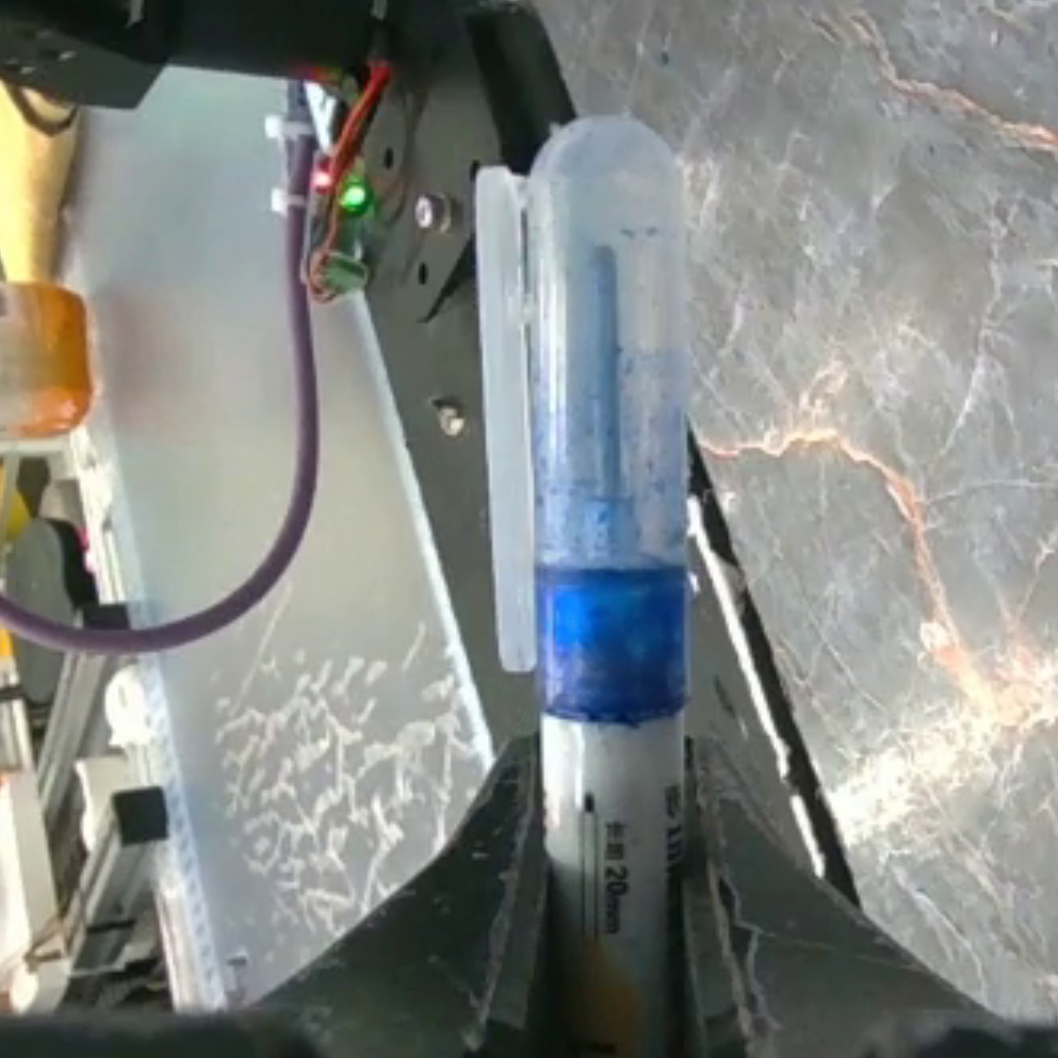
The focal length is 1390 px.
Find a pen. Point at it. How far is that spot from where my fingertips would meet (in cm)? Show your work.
Where the fingertips would meet: pixel (623, 764), depth ≈ 15.0 cm
Pen: pixel (602, 190), depth ≈ 9.7 cm
Ahead = object depth - fingertip depth = 9.7 - 15.0 = -5.3 cm
Right of the fingertips ≈ -0.1 cm
Down from the fingertips ≈ -4.6 cm
Total distance = √(ahead² + right² + down²) = √((-5.3)² + (-0.1)² + (-4.6)²) = 7.0 cm
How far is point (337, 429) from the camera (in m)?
0.457
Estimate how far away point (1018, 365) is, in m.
0.212
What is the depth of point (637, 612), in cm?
10.2
